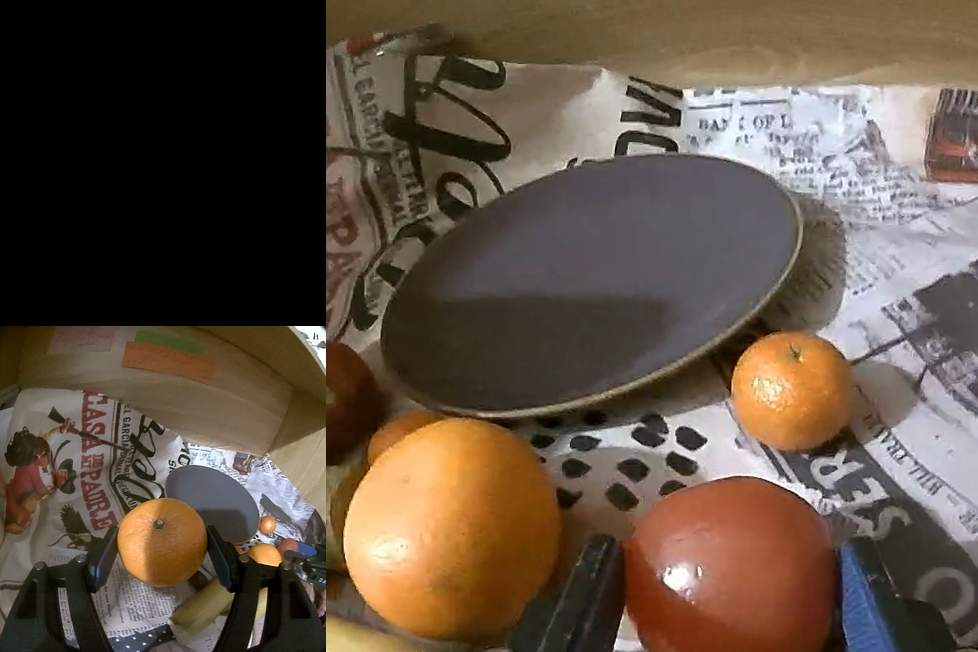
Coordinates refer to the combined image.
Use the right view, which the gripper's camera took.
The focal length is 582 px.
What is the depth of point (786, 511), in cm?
10.8
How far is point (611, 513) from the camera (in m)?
0.172
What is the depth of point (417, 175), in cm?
31.5
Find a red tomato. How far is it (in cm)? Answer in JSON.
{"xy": [732, 582], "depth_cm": 9.9}
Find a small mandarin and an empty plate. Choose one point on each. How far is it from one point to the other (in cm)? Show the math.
Small mandarin: at (792, 391), depth ≈ 16.5 cm
Empty plate: at (593, 284), depth ≈ 25.4 cm
Offset in the image plane ≈ 9.5 cm
Depth offset = 25.4 − 16.5 = 8.9 cm
Straight-line distance = √(offset in the image plane² + depth offset²) = √(9.5² + 8.9²) = 13.0 cm
